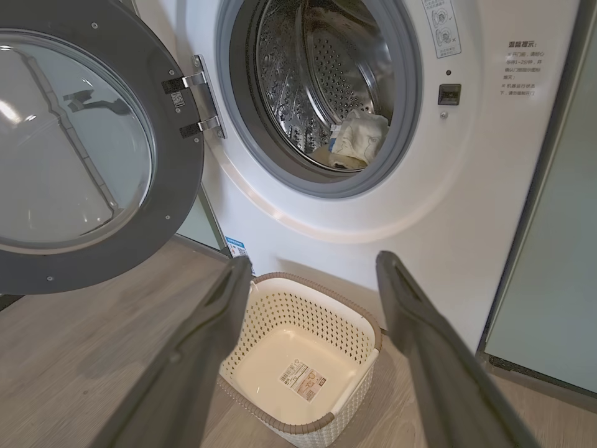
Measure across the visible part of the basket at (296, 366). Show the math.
Actual span ≈ 23.9 cm
Edge pixels: (268, 427), (331, 291)
Apparent span = sqrt((331 - 268)^2 + (427 - 291)^2) = 150 px
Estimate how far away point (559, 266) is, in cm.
35.0
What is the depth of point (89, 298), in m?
0.915
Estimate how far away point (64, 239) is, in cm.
46.4
